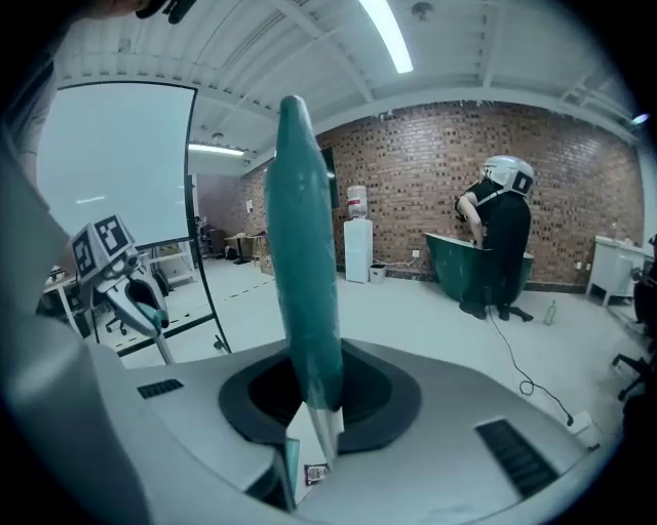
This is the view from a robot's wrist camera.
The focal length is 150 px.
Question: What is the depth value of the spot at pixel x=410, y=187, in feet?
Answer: Roughly 6 ft.

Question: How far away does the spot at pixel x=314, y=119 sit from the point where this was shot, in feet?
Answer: Roughly 7 ft.

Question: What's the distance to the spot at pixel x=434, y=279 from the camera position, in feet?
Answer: Roughly 6 ft.

